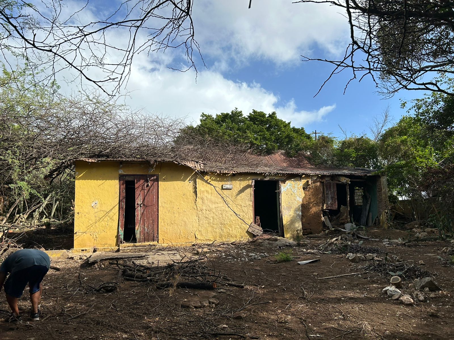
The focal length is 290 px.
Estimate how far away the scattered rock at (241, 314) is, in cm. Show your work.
Edges: (232, 316), (249, 312)
Real size: about 24.3 cm
Apparent size = sqrt((249 - 232)^2 + (316 - 312)^2) = 17 px
Depth = focal length * real size / apparent size = 290 * 24.3 / 17 = 414.5 cm
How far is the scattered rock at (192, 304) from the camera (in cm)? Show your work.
Edges: (181, 304), (201, 304)
Real size: about 30.2 cm
Apparent size = 201 - 181 = 20 px
Depth = focal length * real size / apparent size = 290 * 30.2 / 20 = 437.9 cm
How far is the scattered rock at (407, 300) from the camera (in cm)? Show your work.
Edges: (398, 299), (413, 299)
Real size: about 21.5 cm
Apparent size = 413 - 398 = 15 px
Depth = focal length * real size / apparent size = 290 * 21.5 / 15 = 415.7 cm
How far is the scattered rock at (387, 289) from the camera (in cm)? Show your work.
Edges: (382, 292), (394, 287)
Real size: about 23.1 cm
Apparent size = sqrt((394 - 382)^2 + (292 - 287)^2) = 13 px
Depth = focal length * real size / apparent size = 290 * 23.1 / 13 = 515.3 cm
